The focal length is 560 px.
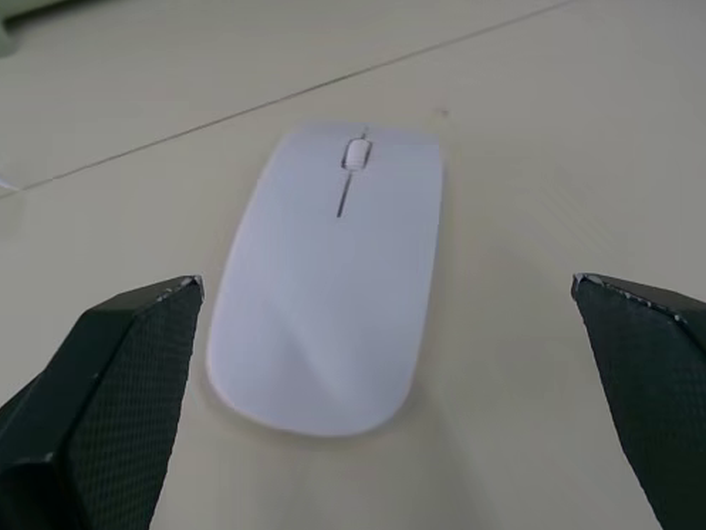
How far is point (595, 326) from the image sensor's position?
0.096 m

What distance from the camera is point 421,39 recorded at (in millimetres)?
260

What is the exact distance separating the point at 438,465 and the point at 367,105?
15.2cm

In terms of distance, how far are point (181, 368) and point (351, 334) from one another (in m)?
0.085

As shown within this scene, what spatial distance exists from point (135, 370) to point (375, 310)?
0.358ft

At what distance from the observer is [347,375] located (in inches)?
6.40

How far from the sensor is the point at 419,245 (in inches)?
7.37

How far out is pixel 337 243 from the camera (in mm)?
192

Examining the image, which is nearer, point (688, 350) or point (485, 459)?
point (688, 350)

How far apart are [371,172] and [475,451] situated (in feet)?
0.358

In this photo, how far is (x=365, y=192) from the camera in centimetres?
20.4

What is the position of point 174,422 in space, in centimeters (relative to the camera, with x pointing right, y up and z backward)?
(-2.7, -2.4, -8.5)

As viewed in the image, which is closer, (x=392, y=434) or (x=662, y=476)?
(x=662, y=476)

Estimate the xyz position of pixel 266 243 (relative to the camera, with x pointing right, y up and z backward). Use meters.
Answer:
(-0.030, 0.008, -0.195)

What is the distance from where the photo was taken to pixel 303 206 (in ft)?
0.668

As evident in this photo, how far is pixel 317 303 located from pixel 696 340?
0.122m

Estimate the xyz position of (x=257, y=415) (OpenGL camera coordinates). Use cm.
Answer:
(-2.7, -4.2, -15.6)

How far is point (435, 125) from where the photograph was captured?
0.731ft

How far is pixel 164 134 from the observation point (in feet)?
0.791

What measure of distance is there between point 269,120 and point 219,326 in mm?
101

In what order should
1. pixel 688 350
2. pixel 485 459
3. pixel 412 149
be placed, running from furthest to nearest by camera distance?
1. pixel 412 149
2. pixel 485 459
3. pixel 688 350

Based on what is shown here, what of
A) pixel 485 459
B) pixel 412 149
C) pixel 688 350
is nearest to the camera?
pixel 688 350

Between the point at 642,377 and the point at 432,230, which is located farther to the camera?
the point at 432,230
